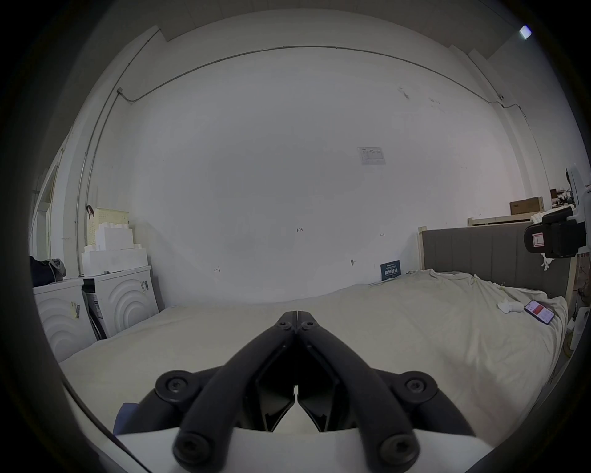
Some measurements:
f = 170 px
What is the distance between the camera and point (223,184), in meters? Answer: Roughly 1.215 meters from the viewpoint.
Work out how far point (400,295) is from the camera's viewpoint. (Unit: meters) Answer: 0.799 meters.
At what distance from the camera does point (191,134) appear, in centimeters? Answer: 122.7 centimeters or so.
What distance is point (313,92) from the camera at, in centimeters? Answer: 123.5 centimeters, roughly.
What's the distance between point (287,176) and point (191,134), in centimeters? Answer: Straight line: 102.0 centimeters.
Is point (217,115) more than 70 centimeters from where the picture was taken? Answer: Yes.
